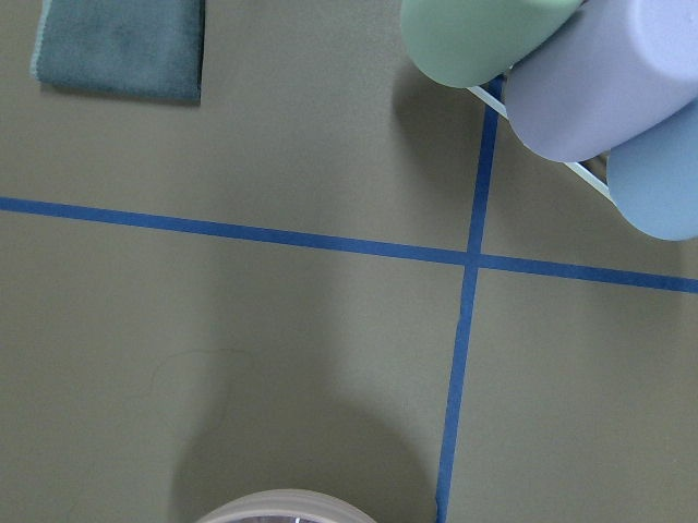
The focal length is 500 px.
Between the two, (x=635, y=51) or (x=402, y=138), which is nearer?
(x=635, y=51)

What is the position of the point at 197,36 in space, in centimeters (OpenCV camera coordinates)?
(-11.3, -16.6, 37.3)

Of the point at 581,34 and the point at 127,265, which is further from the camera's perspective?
the point at 127,265

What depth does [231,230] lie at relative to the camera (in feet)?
1.251

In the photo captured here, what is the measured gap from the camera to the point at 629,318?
36.7cm

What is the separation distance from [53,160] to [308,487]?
0.317 meters

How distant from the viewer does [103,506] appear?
1.283 ft

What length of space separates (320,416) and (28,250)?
10.20 inches

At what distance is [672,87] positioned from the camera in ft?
0.722

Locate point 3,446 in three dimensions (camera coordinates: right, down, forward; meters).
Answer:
(-0.272, 0.147, 0.394)

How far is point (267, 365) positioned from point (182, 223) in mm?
126

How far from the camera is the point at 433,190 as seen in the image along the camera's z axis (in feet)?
1.223

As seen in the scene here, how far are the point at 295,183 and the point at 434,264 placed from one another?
12.0 centimetres

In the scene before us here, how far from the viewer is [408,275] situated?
0.375 meters

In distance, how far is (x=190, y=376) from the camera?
385 millimetres

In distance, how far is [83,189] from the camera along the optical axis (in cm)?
38.7

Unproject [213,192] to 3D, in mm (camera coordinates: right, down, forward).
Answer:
(-104, -51, 382)

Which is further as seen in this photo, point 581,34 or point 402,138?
point 402,138

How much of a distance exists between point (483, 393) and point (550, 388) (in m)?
0.049

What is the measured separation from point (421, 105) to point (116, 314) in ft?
0.920

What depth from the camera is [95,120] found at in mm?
385
